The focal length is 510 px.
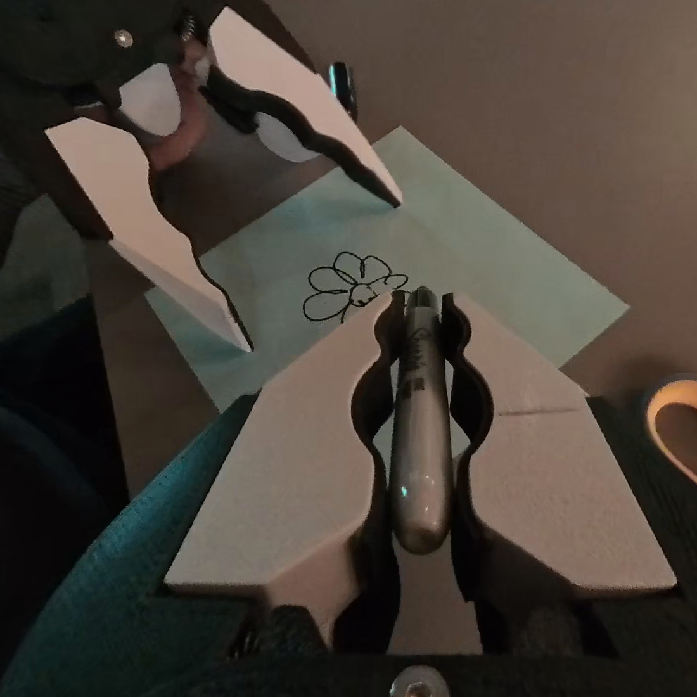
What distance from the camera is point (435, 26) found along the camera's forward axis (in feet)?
0.998

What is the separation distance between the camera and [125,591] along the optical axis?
0.069m

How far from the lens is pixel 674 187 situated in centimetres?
21.3

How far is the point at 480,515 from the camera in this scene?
0.071 meters

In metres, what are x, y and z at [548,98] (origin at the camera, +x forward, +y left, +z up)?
(0.256, -0.108, 0.133)

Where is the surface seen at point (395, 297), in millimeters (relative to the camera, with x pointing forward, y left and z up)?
(129, -13, 13)

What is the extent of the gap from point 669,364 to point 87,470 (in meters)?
0.350

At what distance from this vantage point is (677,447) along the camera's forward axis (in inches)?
6.48

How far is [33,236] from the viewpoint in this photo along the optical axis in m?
1.553

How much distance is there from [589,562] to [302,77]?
0.217 metres

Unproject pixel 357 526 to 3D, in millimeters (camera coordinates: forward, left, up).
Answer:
(72, -2, -25)

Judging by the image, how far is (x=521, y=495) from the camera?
2.87 inches

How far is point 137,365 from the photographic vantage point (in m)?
0.240

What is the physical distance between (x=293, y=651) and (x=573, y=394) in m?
0.063

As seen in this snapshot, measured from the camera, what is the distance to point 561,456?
7.8 centimetres
